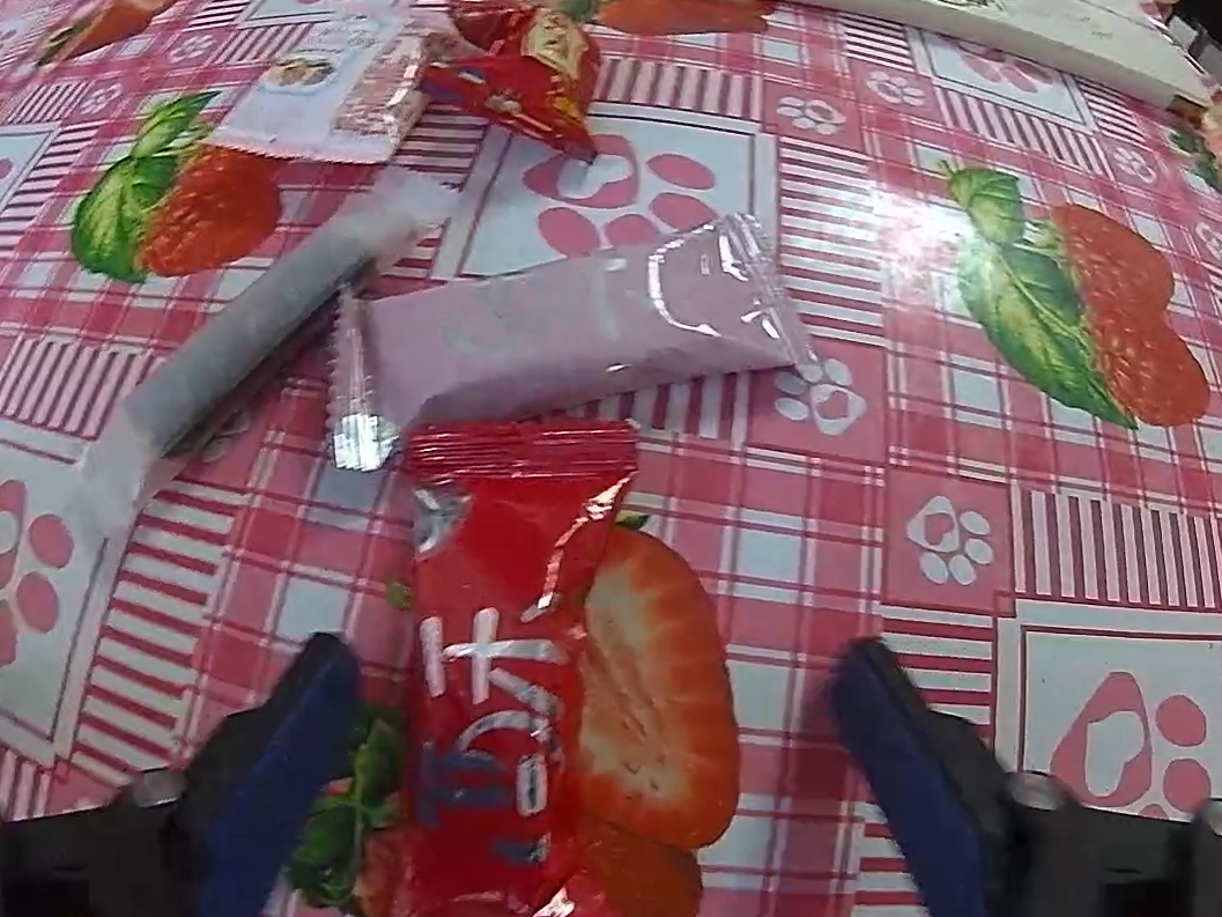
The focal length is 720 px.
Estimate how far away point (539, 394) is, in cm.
13.0
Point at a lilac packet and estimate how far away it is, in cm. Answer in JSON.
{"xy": [578, 340], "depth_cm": 13.0}
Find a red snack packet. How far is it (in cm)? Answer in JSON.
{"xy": [515, 704], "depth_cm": 9.5}
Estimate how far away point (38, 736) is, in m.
0.11
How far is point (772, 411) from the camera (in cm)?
13.9
